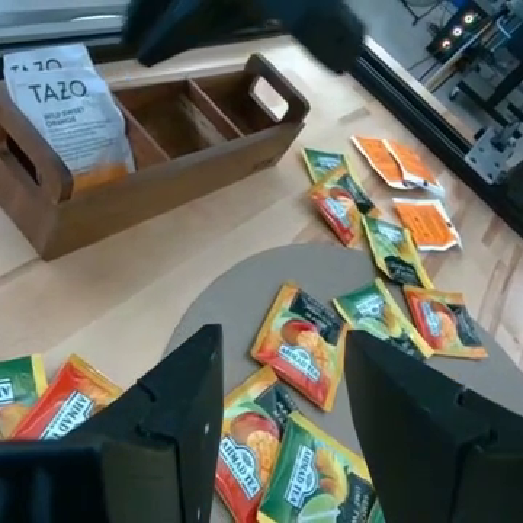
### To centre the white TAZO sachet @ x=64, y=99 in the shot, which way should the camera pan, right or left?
left

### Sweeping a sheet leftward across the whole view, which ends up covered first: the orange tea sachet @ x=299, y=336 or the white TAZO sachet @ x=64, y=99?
the orange tea sachet

